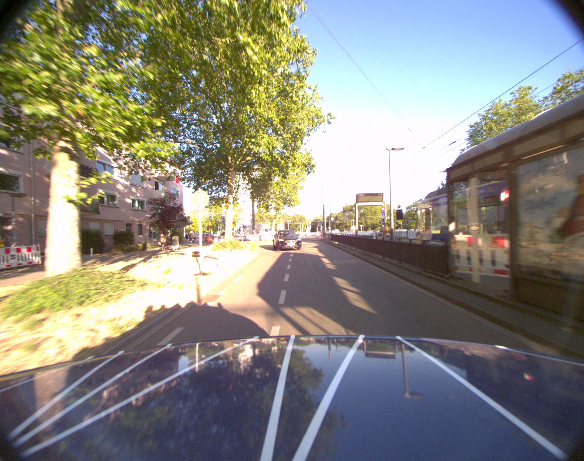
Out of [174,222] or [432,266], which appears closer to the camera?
[432,266]

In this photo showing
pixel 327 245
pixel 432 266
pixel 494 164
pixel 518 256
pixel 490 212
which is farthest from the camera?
pixel 327 245

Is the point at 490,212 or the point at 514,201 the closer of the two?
the point at 514,201

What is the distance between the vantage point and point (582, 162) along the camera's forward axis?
8.12 ft

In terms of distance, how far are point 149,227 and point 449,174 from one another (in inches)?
1161

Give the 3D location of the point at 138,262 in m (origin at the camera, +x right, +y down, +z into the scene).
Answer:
(-9.07, 1.75, 11.99)

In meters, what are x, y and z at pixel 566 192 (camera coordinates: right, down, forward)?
(3.50, -0.52, 2.63)

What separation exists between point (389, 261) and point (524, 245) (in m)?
4.80

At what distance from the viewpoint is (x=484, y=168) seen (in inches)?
148

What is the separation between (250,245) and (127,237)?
11374 mm

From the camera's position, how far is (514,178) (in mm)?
3198

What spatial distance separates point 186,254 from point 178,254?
1.12 meters

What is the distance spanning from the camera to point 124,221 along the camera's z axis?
2134cm

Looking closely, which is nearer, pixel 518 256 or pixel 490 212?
pixel 518 256

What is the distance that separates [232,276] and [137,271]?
4.24 metres

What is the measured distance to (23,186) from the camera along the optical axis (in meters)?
13.6

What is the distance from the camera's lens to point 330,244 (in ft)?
63.5

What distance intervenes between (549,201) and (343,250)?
11.2m

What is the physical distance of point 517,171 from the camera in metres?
3.21

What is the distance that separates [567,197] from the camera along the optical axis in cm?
260

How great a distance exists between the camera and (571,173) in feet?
8.43

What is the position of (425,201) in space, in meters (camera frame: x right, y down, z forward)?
(6.46, -1.51, 10.01)

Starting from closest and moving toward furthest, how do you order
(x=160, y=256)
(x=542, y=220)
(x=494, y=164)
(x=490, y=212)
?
(x=542, y=220), (x=494, y=164), (x=490, y=212), (x=160, y=256)
